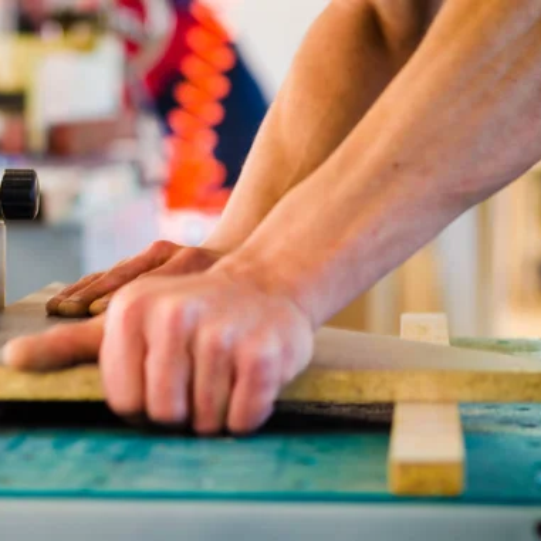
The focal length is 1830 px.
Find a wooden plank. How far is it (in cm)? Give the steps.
Position in the image: (426, 430)
Opposite edges: (425, 314), (426, 494)
Apparent span = √((426 - 425)² + (494 - 314)²) = 180 px
Actual span ≈ 10.5 cm
Distance = focal length · actual span / apparent span = 1830 · 10.5 / 180 = 106.8 cm
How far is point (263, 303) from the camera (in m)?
1.140
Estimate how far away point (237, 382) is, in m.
1.122
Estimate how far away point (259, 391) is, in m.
1.124
